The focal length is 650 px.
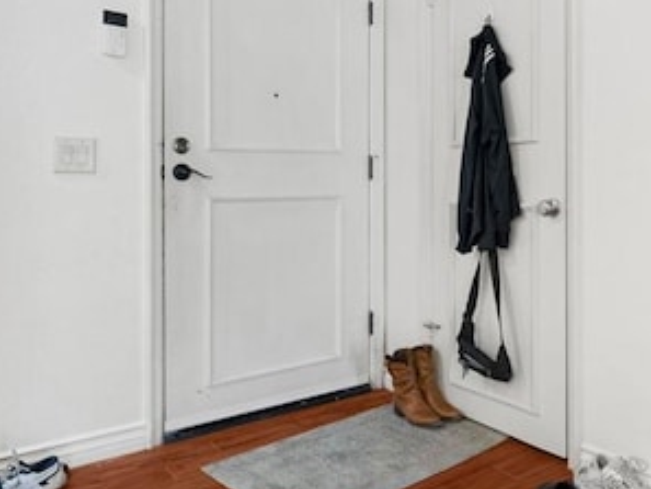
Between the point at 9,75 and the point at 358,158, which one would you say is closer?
the point at 9,75

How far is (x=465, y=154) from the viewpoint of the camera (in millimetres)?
2520

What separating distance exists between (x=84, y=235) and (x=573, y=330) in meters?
1.76

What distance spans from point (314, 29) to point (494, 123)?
3.32 ft

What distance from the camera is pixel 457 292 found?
2.78m

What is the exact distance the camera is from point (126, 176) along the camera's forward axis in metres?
2.64

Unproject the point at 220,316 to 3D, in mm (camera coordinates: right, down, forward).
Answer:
(-395, 280, 2874)

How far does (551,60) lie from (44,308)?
6.45ft

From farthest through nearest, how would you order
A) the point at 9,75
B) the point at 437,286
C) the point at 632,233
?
the point at 437,286
the point at 9,75
the point at 632,233

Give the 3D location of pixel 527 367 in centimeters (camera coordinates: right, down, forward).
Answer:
(77, 47, 244)

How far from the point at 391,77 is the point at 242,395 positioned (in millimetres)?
1551

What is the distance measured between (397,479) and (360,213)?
1.27 meters

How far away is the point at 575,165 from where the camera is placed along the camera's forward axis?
2.09 m

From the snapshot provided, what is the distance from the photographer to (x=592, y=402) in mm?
2114

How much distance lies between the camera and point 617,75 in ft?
6.25

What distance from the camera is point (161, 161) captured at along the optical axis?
2680mm

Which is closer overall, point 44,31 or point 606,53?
point 606,53

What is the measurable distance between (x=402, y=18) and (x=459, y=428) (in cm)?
183

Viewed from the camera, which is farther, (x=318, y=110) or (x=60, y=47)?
(x=318, y=110)

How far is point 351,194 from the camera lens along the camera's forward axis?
312cm

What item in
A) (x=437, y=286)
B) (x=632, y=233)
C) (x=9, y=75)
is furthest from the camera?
(x=437, y=286)

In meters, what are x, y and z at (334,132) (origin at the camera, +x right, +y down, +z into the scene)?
(0.05, -0.52, 3.04)

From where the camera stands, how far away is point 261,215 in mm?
2921
